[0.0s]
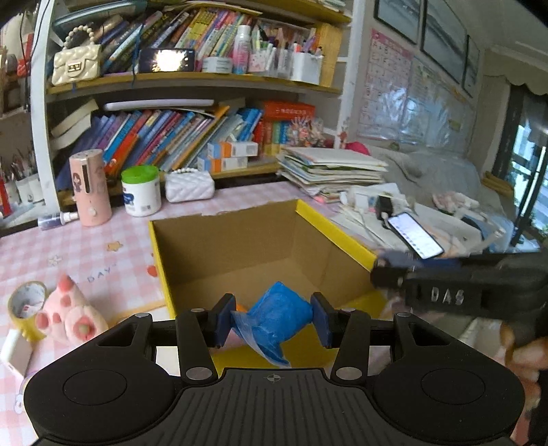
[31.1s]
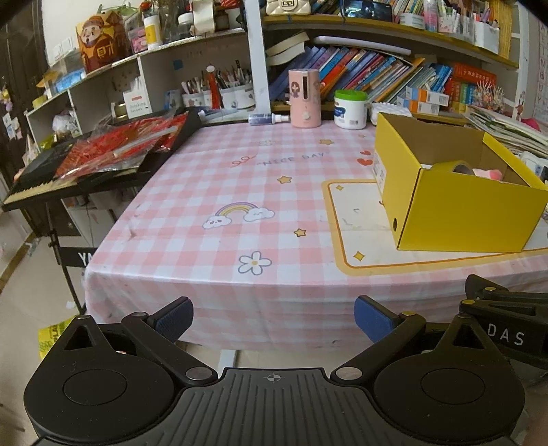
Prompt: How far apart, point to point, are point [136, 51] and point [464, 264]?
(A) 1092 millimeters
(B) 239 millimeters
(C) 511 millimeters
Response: A

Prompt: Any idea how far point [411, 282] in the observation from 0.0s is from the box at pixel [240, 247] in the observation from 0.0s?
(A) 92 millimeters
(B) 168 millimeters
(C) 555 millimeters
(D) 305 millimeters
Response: D

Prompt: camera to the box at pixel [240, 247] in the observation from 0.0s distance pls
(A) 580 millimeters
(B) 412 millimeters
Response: B

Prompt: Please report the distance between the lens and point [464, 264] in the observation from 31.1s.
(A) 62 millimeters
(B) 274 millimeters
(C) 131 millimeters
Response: B

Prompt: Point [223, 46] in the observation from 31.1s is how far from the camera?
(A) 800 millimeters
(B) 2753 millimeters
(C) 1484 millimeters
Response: A

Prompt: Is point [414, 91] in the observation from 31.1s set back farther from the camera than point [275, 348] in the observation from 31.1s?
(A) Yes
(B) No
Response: A

